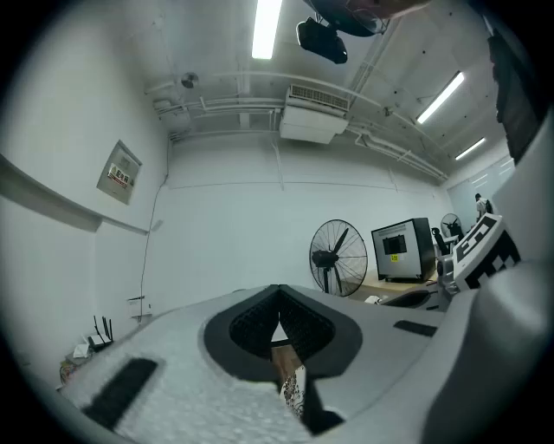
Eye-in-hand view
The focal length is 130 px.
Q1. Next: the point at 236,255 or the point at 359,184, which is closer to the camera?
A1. The point at 236,255

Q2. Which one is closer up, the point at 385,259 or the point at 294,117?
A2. The point at 385,259

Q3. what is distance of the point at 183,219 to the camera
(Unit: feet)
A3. 5.2 ft

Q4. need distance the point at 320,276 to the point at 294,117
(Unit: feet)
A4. 7.3 ft

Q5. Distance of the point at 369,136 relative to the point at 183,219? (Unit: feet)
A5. 11.3 ft

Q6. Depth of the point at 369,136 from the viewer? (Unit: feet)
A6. 6.3 ft

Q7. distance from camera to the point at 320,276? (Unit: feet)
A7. 4.3 ft

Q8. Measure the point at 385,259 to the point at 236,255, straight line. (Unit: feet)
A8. 5.4 ft

